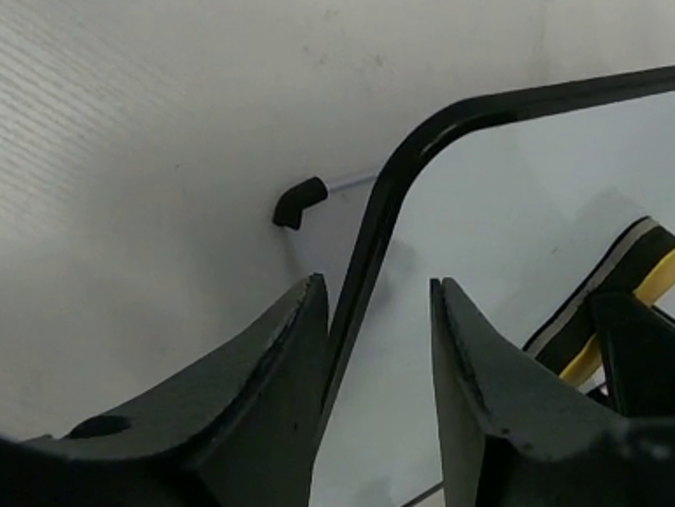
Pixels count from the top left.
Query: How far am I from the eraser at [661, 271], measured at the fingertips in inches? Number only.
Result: 5.0
